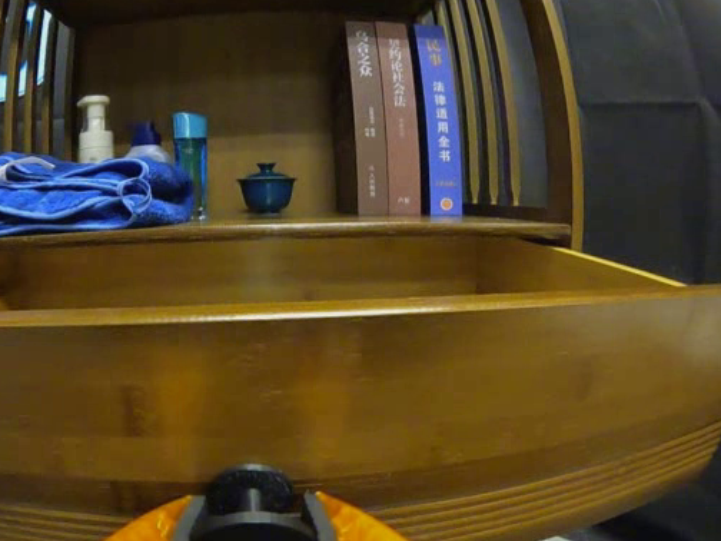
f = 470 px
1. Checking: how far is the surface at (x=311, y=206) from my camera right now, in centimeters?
About 65.8 centimeters.
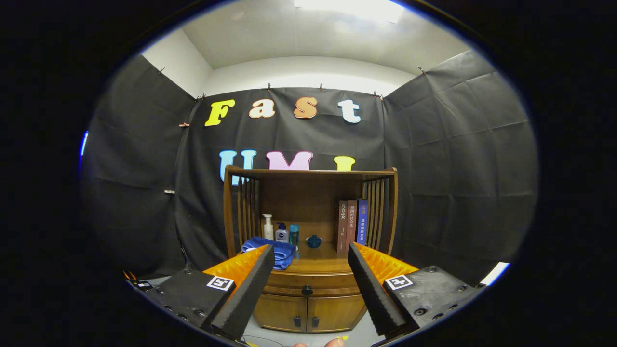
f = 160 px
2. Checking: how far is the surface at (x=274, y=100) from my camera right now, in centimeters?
About 125.3 centimeters.
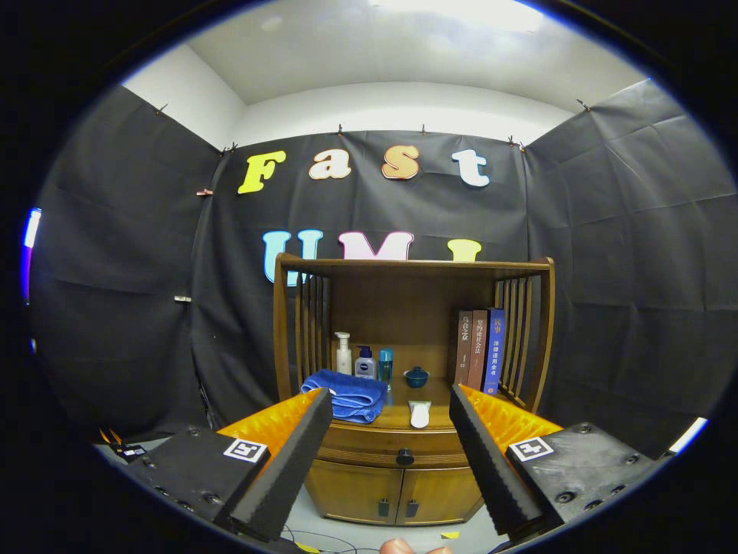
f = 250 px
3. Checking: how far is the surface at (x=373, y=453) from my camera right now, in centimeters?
About 39.6 centimeters.
